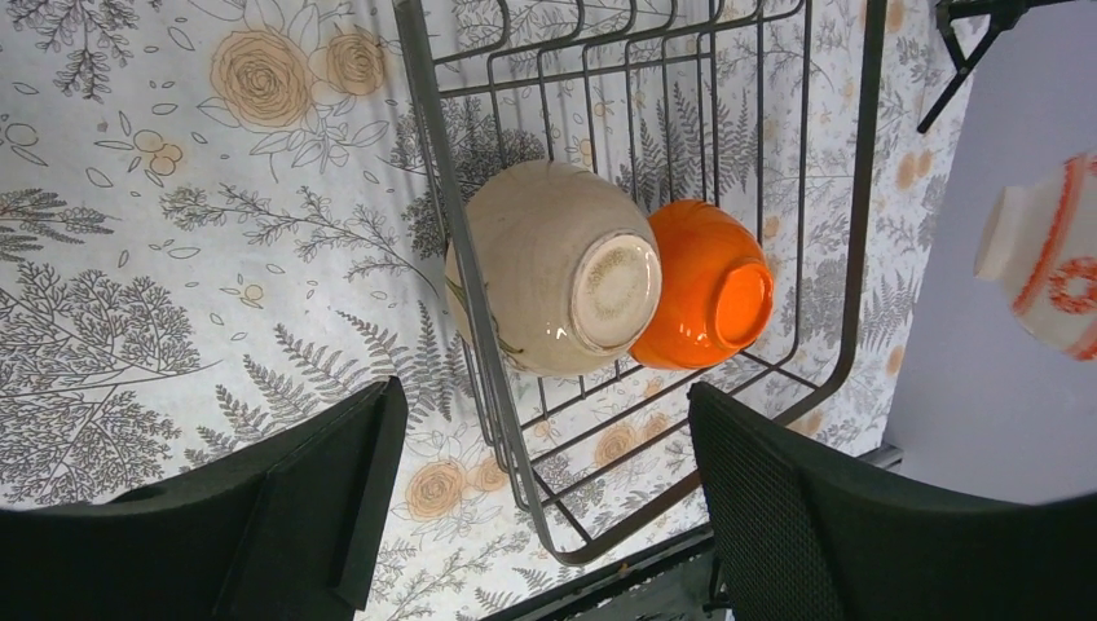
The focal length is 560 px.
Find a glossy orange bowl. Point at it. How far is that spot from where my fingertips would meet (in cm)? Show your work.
Where the fingertips would meet: pixel (543, 386), depth ≈ 14.9 cm
Glossy orange bowl: pixel (714, 309), depth ≈ 32.7 cm
Ahead = object depth - fingertip depth = 32.7 - 14.9 = 17.8 cm
Right of the fingertips ≈ 9.8 cm
Down from the fingertips ≈ -2.3 cm
Straight-line distance = √(ahead² + right² + down²) = √(17.8² + 9.8² + (-2.3)²) = 20.4 cm
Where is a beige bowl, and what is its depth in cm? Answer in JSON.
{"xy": [562, 232], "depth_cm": 24.4}
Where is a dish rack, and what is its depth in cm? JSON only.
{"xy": [687, 35], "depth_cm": 36.5}
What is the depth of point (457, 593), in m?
0.372
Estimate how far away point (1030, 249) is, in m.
0.262
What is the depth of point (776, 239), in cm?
48.1
